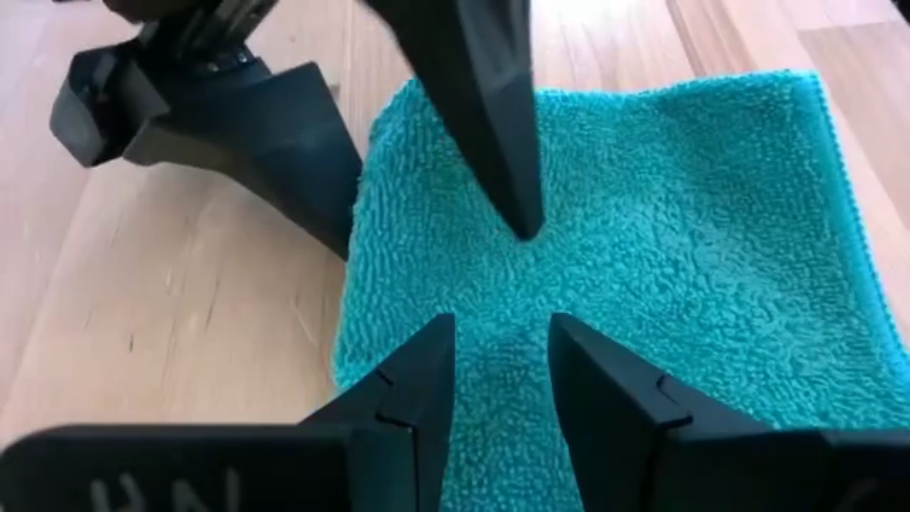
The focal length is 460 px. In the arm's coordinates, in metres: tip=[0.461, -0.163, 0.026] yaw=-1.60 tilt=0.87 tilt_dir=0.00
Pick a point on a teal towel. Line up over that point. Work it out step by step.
Teal towel: at (683, 256)
Where the gripper would land: (498, 361)
Offset right in the picture: about 0.056 m
Offset up in the picture: about 0.032 m
Picture right, in the arm's axes = (cos(yaw), sin(yaw)) = (cos(-1.60), sin(-1.60)) = (-0.029, -1.000)
Picture up, in the arm's axes = (-sin(yaw), cos(yaw)) = (1.000, -0.029)
Move = offset right * picture right + offset up * picture up = 0.056 * (-0.029, -1.000) + 0.032 * (1.000, -0.029) = (0.030, -0.057) m
Target = tip + move = (0.461, -0.163) + (0.030, -0.057) = (0.491, -0.220) m
Length of the move = sqrt(0.030^2 + (-0.057)^2) = 0.064 m
Lined up to begin with (within 0.02 m)? 0.064 >= 0.02, so no
